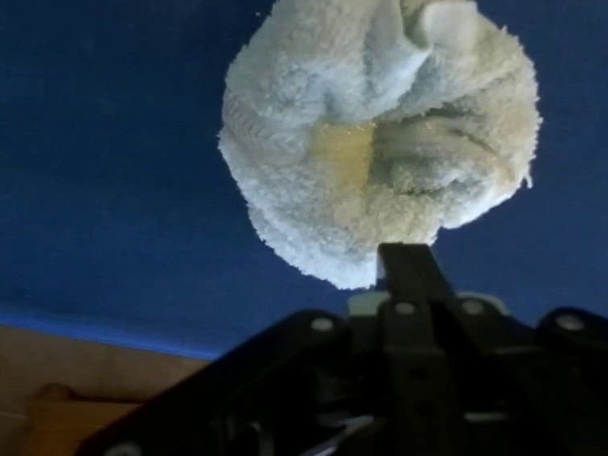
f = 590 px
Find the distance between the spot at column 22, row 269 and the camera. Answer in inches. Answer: 13.6 in
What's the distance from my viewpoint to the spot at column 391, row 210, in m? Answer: 0.193 m
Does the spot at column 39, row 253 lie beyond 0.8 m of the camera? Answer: No
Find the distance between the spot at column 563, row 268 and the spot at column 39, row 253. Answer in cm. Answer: 30.1 cm
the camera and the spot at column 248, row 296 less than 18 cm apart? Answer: No
